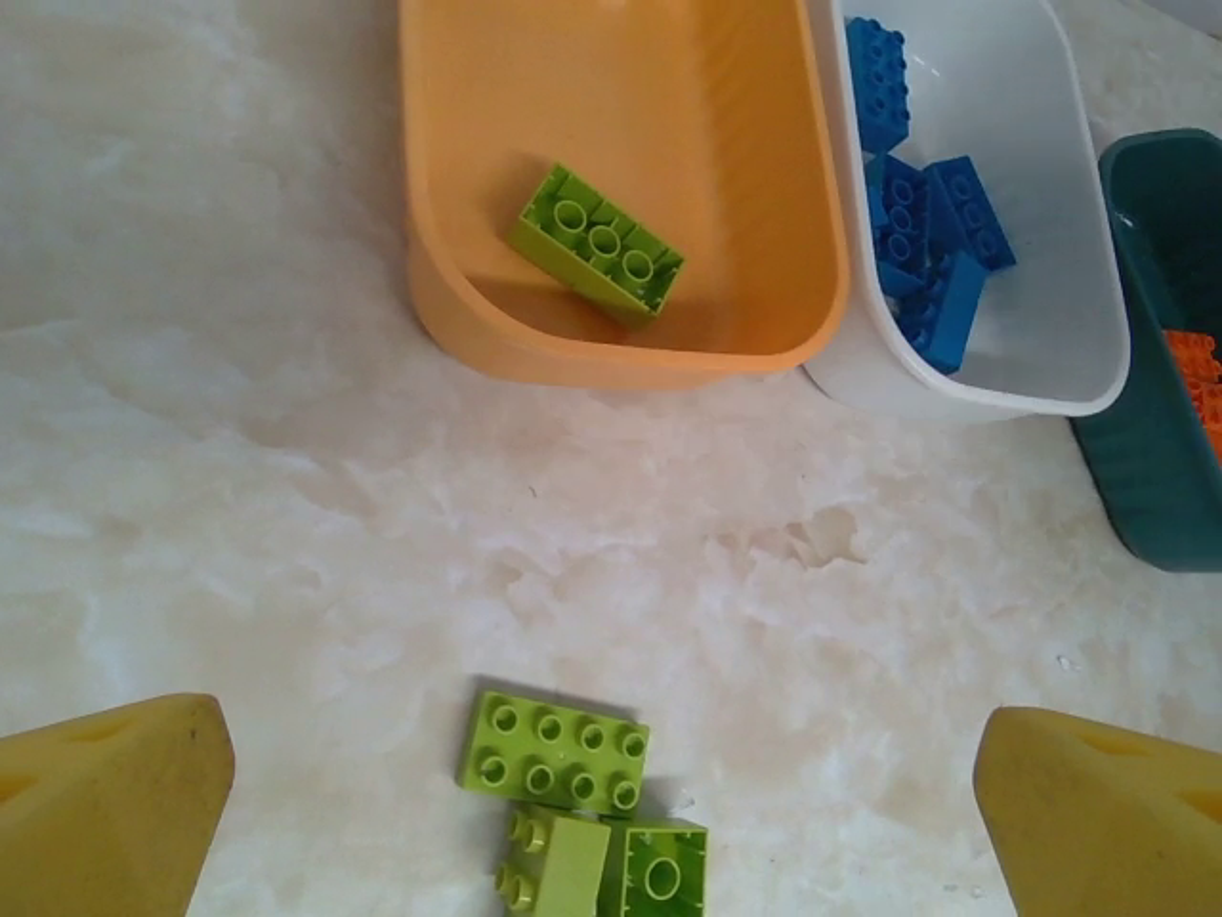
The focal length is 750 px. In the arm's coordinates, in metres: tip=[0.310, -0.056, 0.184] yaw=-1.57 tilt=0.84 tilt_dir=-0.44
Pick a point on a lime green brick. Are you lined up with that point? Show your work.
Lime green brick: at (548, 874)
Going straight down, the gripper lands at: (374, 704)
Gap right in the picture ≈ 0.050 m
Gap up in the picture ≈ -0.048 m
Picture right, in the arm's axes = (cos(yaw), sin(yaw)) = (cos(-1.57), sin(-1.57)) = (0.001, -1.000)
Picture up, in the arm's axes = (-sin(yaw), cos(yaw)) = (1.000, 0.001)
Move = gap right × picture right + gap up × picture up = 0.050 × (0.001, -1.000) + (-0.048) × (1.000, 0.001) = (-0.048, -0.050) m
New position = tip + move = (0.310, -0.056) + (-0.048, -0.050) = (0.262, -0.106) m
Distance to move = √((-0.048)² + (-0.050)²) = 0.069 m
Lined up (within 0.02 m)? 0.069 ≥ 0.02, so no
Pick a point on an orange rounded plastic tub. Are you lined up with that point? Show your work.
Orange rounded plastic tub: at (680, 104)
Going straight down, the gripper lands at: (374, 704)
Gap right in the picture ≈ 0.112 m
Gap up in the picture ≈ 0.268 m
Picture right, in the arm's axes = (cos(yaw), sin(yaw)) = (cos(-1.57), sin(-1.57)) = (0.001, -1.000)
Picture up, in the arm's axes = (-sin(yaw), cos(yaw)) = (1.000, 0.001)
Move = gap right × picture right + gap up × picture up = 0.112 × (0.001, -1.000) + 0.268 × (1.000, 0.001) = (0.268, -0.112) m
New position = tip + move = (0.310, -0.056) + (0.268, -0.112) = (0.578, -0.168) m
Distance to move = √(0.268² + (-0.112)²) = 0.290 m
Lined up (within 0.02 m)? 0.290 ≥ 0.02, so no
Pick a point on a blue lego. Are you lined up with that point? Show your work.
Blue lego: at (875, 48)
Going straight down, the gripper lands at: (374, 704)
Gap right in the picture ≈ 0.215 m
Gap up in the picture ≈ 0.323 m
Picture right, in the arm's axes = (cos(yaw), sin(yaw)) = (cos(-1.57), sin(-1.57)) = (0.001, -1.000)
Picture up, in the arm's axes = (-sin(yaw), cos(yaw)) = (1.000, 0.001)
Move = gap right × picture right + gap up × picture up = 0.215 × (0.001, -1.000) + 0.323 × (1.000, 0.001) = (0.323, -0.215) m
New position = tip + move = (0.310, -0.056) + (0.323, -0.215) = (0.633, -0.271) m
Distance to move = √(0.323² + (-0.215)²) = 0.388 m
Lined up (within 0.02 m)? 0.388 ≥ 0.02, so no
